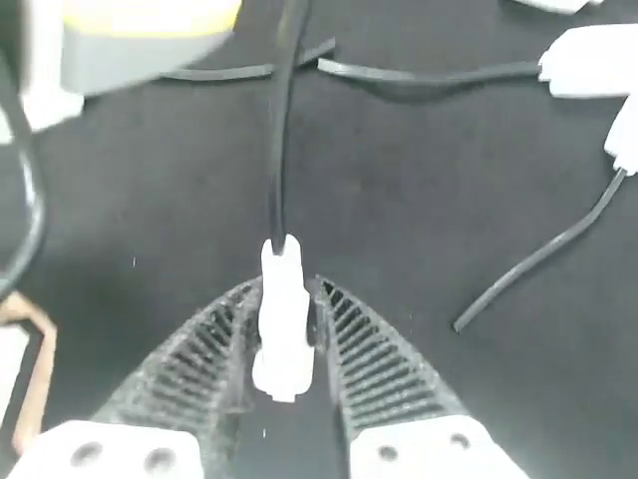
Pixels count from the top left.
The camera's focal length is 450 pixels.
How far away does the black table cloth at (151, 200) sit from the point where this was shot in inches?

9.8

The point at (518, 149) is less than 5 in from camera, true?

No

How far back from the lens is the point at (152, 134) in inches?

9.9

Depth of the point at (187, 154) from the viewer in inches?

9.9

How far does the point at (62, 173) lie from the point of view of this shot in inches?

9.8

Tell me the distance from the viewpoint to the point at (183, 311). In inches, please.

9.7

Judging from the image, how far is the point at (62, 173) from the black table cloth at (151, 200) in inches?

2.0

